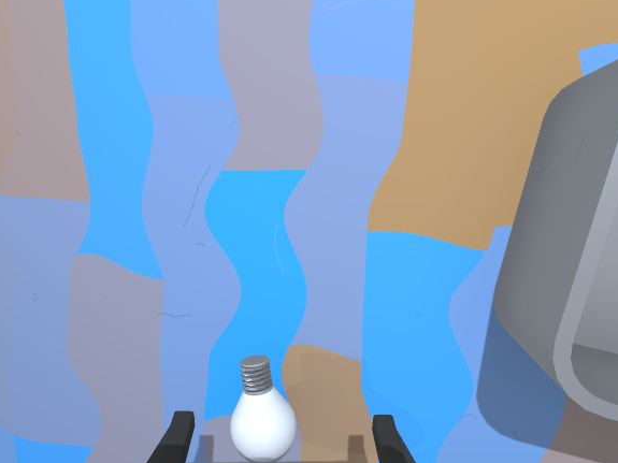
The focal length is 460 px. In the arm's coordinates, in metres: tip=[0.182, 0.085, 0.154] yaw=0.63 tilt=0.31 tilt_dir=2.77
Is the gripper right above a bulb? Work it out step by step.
Bulb: at (261, 414)
Where the gripper would land: (308, 350)
Error right in the picture ≈ -0.017 m
Error up in the picture ≈ -0.021 m
Picture right, in the arm's axes = (cos(yaw), sin(yaw)) = (cos(0.63), sin(0.63)) = (0.808, 0.589)
Picture up, in the arm's axes = (-sin(yaw), cos(yaw)) = (-0.589, 0.808)
Move = error right × picture right + error up × picture up = -0.017 × (0.808, 0.589) + (-0.021) × (-0.589, 0.808) = (-0.001, -0.027) m
Target = tip + move = (0.182, 0.085) + (-0.001, -0.027) = (0.181, 0.058) m
Length of the move = √((-0.001)² + (-0.027)²) = 0.027 m
Lined up (within 0.02 m)? 0.027 ≥ 0.02, so no
